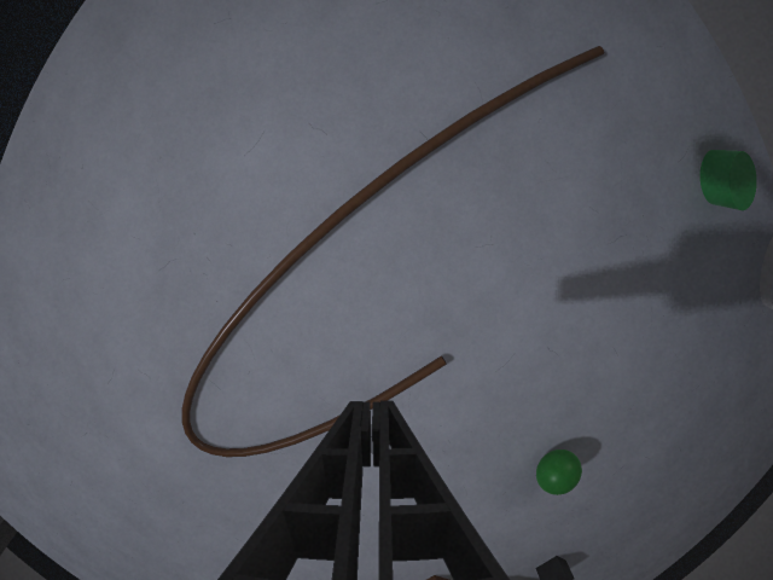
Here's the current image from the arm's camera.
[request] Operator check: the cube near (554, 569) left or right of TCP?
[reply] right
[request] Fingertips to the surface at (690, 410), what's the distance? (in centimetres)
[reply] 37.7 cm
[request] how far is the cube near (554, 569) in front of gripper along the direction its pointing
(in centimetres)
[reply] 12.1 cm
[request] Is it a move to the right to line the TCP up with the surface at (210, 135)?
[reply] no
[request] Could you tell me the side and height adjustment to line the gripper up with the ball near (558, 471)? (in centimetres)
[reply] right: 14.1 cm / down: 13.1 cm
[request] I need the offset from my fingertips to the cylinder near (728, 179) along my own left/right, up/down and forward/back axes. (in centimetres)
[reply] right: 25.7 cm / up: 10.2 cm / forward: 9.1 cm
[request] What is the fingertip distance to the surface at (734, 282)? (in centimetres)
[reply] 36.4 cm
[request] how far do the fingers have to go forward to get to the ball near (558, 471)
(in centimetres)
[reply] 9.6 cm
